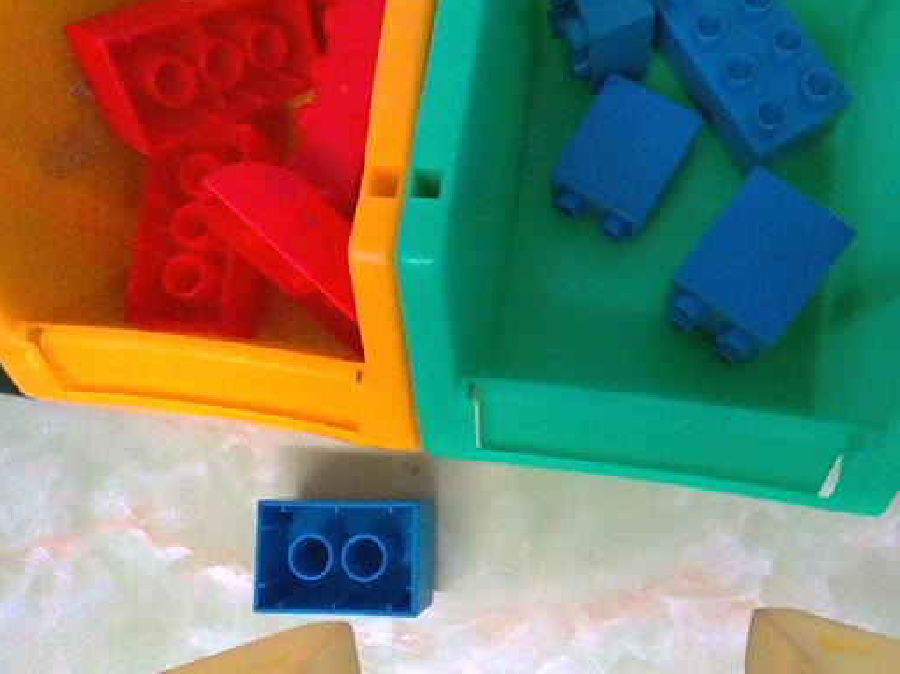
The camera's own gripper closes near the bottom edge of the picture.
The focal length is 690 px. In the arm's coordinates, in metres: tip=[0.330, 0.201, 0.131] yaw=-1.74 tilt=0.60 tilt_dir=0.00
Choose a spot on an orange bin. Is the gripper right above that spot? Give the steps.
Orange bin: at (180, 369)
Going straight down, the gripper lands at: (594, 557)
Gap right in the picture ~ -0.107 m
Gap up in the picture ~ 0.056 m
Picture right, in the arm's axes = (cos(yaw), sin(yaw)) = (cos(-1.74), sin(-1.74)) = (-0.168, -0.986)
Picture up, in the arm's axes = (-sin(yaw), cos(yaw)) = (0.986, -0.168)
Move = gap right * picture right + gap up * picture up = -0.107 * (-0.168, -0.986) + 0.056 * (0.986, -0.168) = (0.073, 0.096) m
Goal = tip + move = (0.330, 0.201) + (0.073, 0.096) = (0.403, 0.297) m
Distance to move = sqrt(0.073**2 + 0.096**2) = 0.121 m
Lined up (within 0.02 m)? 0.121 >= 0.02, so no
